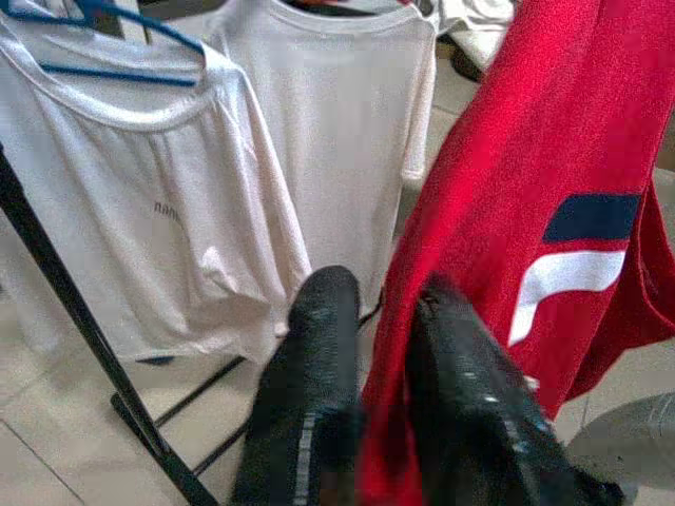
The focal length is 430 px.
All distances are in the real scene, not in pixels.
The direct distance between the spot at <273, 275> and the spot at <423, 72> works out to 42.2 centimeters.
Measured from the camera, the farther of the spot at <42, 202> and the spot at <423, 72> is the spot at <423, 72>.
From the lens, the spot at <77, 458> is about 87.9 centimeters away.
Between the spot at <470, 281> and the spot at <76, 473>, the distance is 104.5 centimeters.
